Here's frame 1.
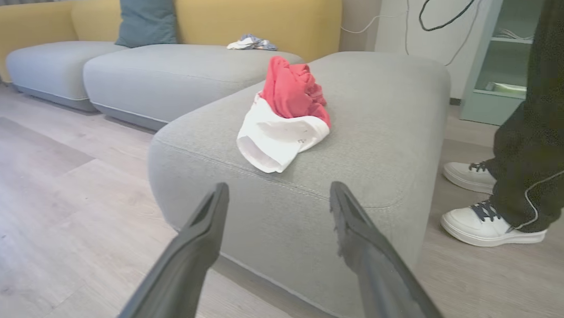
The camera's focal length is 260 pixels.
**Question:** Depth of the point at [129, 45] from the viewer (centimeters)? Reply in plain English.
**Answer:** About 164.8 centimetres.

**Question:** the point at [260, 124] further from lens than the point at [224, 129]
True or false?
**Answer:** false

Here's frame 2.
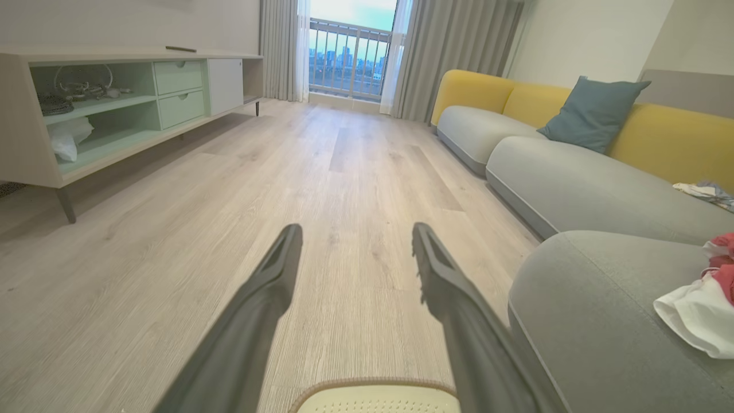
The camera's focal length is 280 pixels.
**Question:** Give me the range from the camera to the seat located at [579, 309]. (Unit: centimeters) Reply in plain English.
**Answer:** Approximately 48.7 centimetres.

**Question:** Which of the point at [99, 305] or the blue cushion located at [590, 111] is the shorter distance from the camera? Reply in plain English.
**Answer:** It's the point at [99, 305].

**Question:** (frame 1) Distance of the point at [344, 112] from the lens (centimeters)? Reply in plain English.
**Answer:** 51.7 centimetres.

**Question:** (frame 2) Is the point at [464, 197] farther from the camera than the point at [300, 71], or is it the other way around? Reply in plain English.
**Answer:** The more distant is the point at [300, 71].

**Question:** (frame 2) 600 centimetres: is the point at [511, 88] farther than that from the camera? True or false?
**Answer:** false

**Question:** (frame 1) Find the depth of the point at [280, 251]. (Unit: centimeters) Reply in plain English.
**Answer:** The point at [280, 251] sits about 41.8 centimetres away.

